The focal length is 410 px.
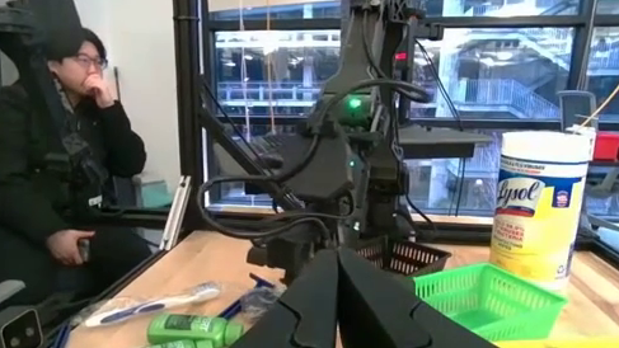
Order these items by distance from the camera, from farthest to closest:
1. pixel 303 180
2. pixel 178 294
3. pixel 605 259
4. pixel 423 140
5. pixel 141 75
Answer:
1. pixel 141 75
2. pixel 423 140
3. pixel 605 259
4. pixel 178 294
5. pixel 303 180

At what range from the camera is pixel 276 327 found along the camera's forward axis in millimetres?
63

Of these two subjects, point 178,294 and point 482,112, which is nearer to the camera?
point 178,294

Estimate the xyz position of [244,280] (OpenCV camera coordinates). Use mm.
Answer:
(-95, 156, 599)

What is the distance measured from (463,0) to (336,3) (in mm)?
1092

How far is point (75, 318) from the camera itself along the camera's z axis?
0.467 metres

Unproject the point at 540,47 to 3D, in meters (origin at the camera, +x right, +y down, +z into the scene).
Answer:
(1.944, -1.061, 3.538)

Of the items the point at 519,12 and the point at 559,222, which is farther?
the point at 519,12

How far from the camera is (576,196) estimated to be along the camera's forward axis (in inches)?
22.19

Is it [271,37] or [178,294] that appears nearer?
[178,294]

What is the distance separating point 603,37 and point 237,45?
3055mm

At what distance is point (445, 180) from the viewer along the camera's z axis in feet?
11.281

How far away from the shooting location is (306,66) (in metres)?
3.564

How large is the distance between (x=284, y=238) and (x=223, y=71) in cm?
349.5

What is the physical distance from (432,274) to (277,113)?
3.234 m

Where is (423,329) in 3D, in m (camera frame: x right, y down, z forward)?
(0.018, 0.024, 0.063)

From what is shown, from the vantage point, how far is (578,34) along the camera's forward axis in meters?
3.503

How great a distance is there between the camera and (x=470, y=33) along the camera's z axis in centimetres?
359.4

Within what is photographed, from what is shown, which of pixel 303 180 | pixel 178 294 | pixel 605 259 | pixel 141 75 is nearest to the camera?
pixel 303 180

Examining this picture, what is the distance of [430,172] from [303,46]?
150.7 centimetres

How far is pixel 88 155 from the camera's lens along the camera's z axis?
2.786 feet

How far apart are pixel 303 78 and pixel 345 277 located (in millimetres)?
3597

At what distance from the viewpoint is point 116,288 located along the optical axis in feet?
1.854
